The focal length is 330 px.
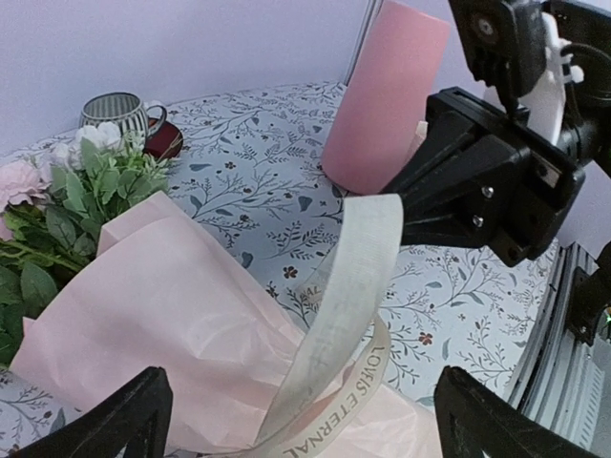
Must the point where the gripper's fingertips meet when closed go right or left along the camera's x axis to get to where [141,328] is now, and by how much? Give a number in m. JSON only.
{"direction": "left", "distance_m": 0.097}

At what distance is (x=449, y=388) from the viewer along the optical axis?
3.30 inches

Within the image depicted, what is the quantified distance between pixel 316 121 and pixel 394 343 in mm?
461

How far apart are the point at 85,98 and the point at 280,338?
0.504 m

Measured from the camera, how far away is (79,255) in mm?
223

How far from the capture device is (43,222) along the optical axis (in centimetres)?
21.3

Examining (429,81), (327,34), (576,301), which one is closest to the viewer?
(429,81)

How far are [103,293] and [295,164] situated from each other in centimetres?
37.6

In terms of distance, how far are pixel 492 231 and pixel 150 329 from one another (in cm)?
20.4

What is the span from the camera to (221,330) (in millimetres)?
188

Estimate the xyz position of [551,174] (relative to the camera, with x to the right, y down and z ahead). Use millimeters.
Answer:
(121, -25, 125)

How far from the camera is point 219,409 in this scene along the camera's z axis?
18.2 cm

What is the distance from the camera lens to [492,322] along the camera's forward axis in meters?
0.360

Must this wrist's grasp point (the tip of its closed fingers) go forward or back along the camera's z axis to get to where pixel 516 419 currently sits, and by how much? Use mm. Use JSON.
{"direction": "back", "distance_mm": 37}

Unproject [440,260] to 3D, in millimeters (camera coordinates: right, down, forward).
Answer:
(191, 50, 422)

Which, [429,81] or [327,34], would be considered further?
[327,34]

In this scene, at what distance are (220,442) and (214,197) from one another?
303 millimetres

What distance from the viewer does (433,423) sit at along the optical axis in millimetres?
223

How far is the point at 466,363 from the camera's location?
1.022 ft

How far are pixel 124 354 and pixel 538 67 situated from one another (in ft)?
0.890

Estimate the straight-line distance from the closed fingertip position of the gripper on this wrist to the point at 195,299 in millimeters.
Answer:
118

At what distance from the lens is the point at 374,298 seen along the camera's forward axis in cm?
11.5

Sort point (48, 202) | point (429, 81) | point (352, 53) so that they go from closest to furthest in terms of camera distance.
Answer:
point (48, 202), point (429, 81), point (352, 53)

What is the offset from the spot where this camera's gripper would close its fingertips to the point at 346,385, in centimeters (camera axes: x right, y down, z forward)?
(3.0, 5.9, 11.1)

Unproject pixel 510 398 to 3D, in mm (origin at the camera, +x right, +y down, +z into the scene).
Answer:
(243, 203, 290)

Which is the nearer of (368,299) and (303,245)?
(368,299)

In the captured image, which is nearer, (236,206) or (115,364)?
(115,364)
